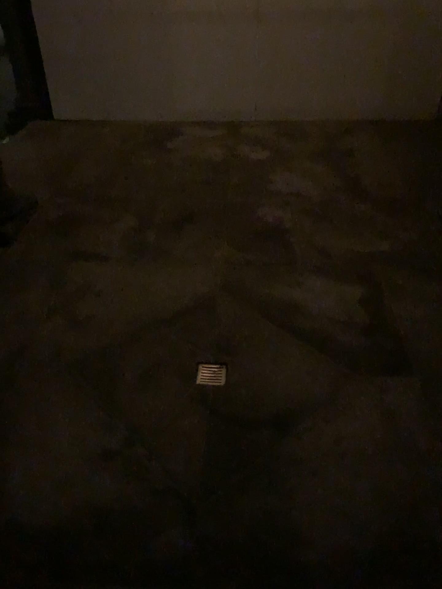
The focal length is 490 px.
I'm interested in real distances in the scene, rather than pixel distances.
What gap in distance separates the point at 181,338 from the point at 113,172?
8.11 ft

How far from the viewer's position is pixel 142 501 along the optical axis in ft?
5.97

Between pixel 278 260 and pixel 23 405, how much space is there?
1787 mm

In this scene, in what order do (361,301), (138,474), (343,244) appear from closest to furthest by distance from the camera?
(138,474) → (361,301) → (343,244)

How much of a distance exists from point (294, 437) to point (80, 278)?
5.62ft

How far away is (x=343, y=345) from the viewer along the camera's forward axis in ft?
8.27

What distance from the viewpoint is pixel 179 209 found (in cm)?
387

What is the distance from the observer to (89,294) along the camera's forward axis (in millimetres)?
2928

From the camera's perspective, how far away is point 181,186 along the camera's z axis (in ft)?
13.9

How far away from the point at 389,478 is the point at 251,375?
2.51 feet

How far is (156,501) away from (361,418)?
936 millimetres

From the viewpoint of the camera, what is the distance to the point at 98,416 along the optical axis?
2.16 meters

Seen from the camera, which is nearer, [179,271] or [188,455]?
[188,455]

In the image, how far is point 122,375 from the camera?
2.37 m

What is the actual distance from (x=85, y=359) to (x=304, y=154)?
3.29 m

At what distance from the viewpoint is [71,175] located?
14.7 ft

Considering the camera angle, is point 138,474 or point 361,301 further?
point 361,301

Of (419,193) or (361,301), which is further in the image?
(419,193)

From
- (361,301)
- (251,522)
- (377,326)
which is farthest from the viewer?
(361,301)

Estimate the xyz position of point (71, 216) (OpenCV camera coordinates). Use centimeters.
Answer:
(-116, -56, 379)

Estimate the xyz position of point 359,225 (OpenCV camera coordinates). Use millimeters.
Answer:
(1030, -464, 3602)

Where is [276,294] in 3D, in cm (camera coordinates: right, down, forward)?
(34, 4, 291)

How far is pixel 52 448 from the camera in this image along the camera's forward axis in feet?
6.63
